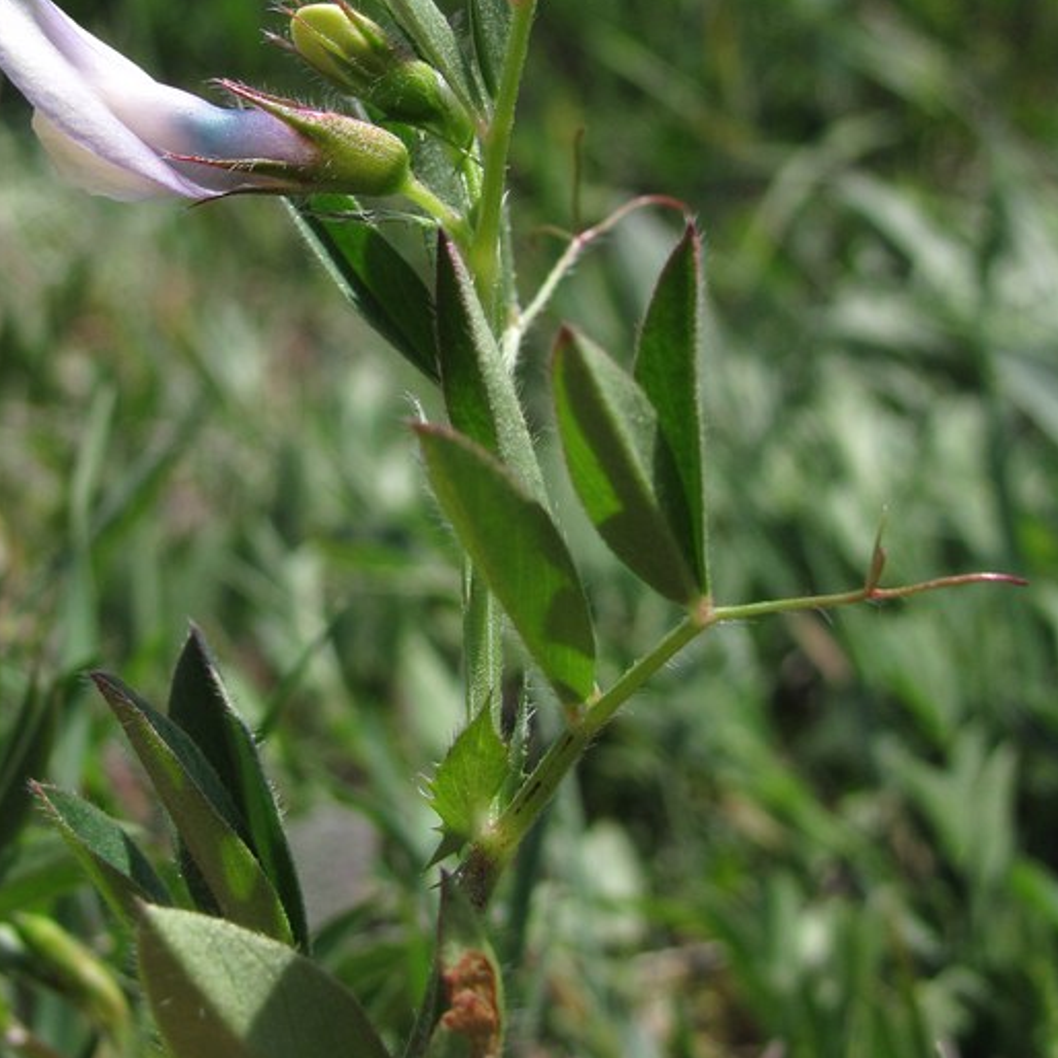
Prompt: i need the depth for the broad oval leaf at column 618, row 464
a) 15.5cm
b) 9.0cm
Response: a) 15.5cm

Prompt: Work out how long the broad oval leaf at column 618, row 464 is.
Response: 1.6cm

